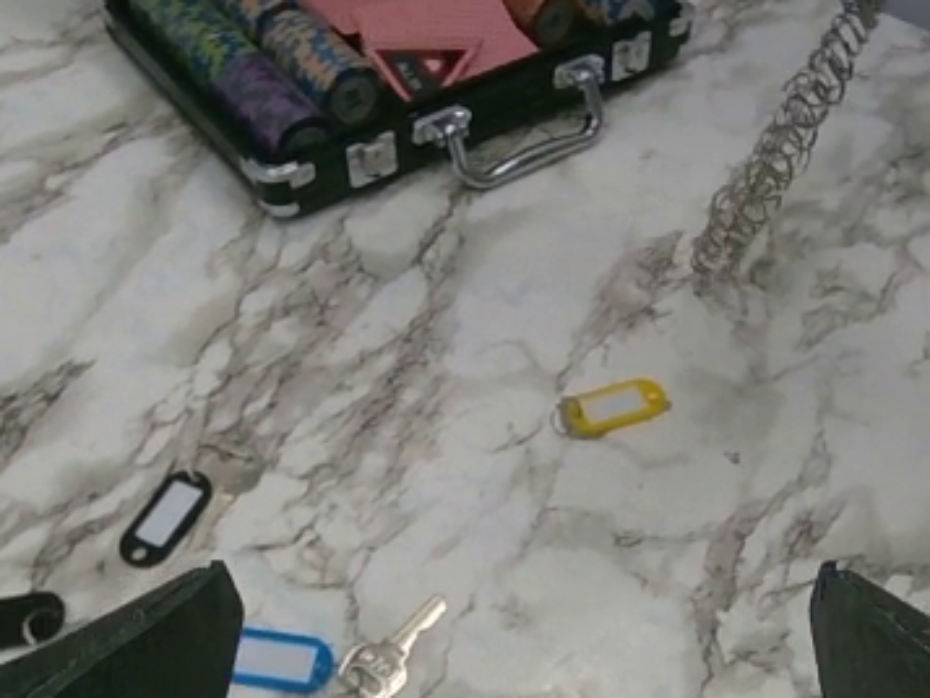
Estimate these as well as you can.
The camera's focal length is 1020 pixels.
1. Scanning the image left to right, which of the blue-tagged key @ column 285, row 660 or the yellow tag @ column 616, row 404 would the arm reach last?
the yellow tag
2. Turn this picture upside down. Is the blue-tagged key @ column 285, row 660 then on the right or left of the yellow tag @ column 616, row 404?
right
